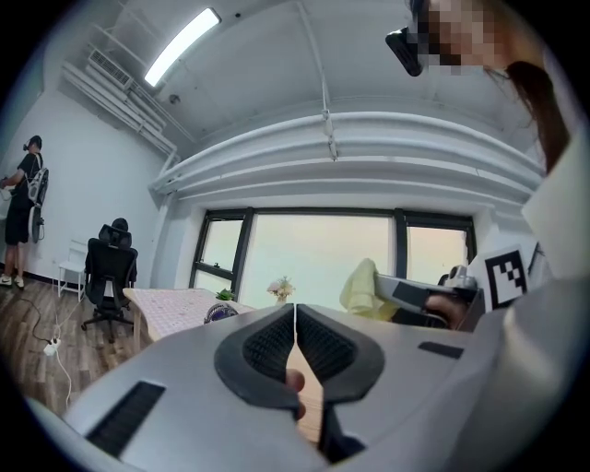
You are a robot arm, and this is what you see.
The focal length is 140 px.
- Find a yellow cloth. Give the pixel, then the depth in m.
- (359, 290), 0.15 meters
